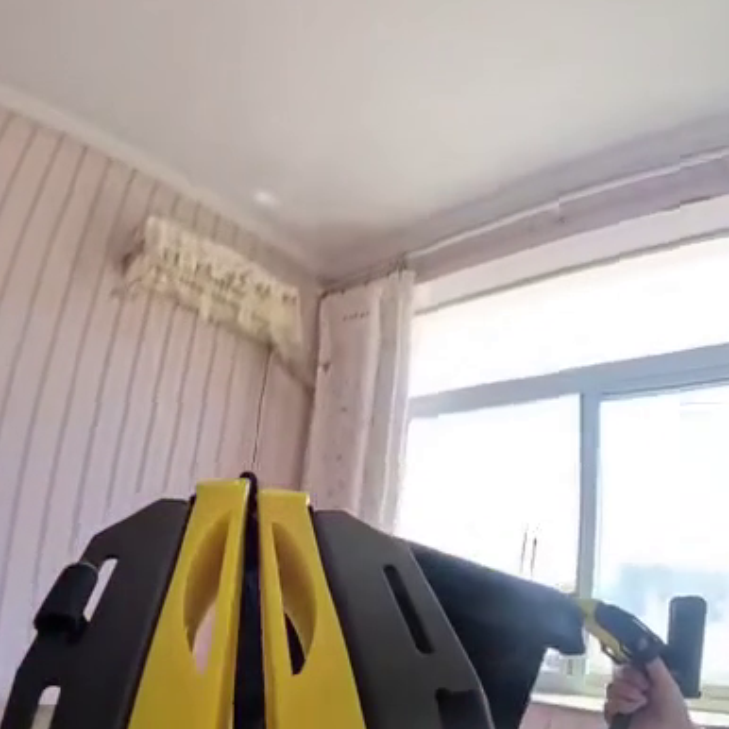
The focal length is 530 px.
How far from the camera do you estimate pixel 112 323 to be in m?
1.883

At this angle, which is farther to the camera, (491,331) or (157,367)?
(491,331)

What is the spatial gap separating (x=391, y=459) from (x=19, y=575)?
1611 mm

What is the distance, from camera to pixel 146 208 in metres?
2.099

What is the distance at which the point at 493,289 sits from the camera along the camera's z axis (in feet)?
9.023

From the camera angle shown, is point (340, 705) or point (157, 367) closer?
point (340, 705)

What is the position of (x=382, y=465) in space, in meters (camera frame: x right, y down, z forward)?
(0.085, 0.443, 2.352)

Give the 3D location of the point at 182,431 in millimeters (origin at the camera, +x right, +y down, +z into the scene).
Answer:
(-738, 259, 2064)

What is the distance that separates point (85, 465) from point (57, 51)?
4.993 feet

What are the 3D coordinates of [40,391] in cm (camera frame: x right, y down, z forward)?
(-110.9, 5.5, 161.6)

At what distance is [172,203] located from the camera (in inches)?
87.24

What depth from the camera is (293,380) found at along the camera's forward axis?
2.622 metres

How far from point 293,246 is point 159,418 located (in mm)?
1194

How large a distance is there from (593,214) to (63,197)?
212.0 centimetres

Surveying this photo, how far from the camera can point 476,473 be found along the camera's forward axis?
2404 mm

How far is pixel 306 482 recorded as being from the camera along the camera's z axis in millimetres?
2491

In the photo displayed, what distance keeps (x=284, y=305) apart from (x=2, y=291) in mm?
1213

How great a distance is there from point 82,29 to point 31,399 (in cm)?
130.5

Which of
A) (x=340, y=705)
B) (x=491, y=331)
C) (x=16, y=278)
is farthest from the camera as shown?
(x=491, y=331)

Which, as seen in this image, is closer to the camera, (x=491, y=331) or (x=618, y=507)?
(x=618, y=507)

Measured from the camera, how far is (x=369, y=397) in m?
2.519

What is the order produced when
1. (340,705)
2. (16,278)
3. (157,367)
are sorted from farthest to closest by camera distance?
(157,367) → (16,278) → (340,705)

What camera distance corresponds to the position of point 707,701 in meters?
1.415
